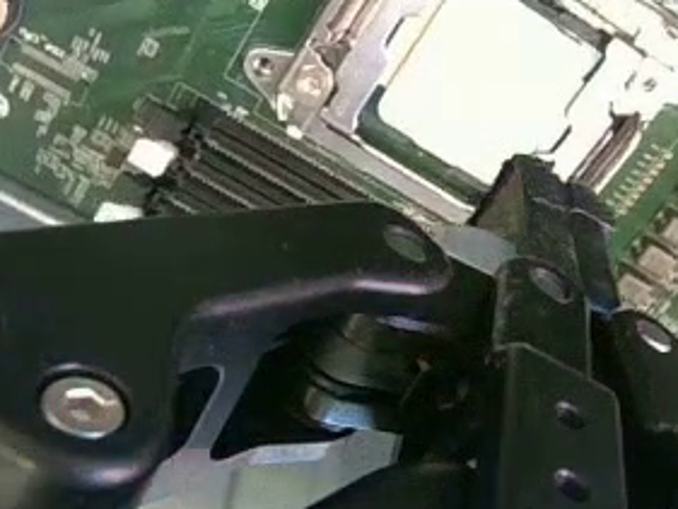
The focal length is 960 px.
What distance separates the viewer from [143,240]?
0.304 feet

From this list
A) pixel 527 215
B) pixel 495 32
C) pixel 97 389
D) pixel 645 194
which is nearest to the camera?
pixel 97 389

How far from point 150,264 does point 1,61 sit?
180 millimetres

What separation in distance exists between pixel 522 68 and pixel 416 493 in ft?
0.546

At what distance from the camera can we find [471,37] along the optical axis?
228 mm

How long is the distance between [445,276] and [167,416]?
0.045m

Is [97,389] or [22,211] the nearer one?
[97,389]

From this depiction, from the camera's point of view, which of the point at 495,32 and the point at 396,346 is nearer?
the point at 396,346

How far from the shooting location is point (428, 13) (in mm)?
228

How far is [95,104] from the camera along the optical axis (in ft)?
0.831

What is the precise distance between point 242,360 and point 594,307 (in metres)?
0.054

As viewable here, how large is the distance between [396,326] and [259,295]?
0.066 ft

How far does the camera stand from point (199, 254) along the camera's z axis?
9.4 centimetres

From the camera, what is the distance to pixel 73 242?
0.290ft

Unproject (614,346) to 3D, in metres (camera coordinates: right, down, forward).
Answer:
(0.035, 0.012, 0.119)

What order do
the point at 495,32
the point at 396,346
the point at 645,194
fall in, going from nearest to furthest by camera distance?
1. the point at 396,346
2. the point at 495,32
3. the point at 645,194

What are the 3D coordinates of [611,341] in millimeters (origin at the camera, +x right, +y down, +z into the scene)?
(35, 11, 120)

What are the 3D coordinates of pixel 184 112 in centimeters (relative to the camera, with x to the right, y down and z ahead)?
(-3.7, -3.5, 24.3)

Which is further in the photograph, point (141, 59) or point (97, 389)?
point (141, 59)

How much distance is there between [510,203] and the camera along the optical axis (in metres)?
0.150

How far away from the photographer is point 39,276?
3.27 inches

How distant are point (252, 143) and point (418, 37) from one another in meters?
0.052

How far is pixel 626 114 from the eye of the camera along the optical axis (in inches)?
9.46
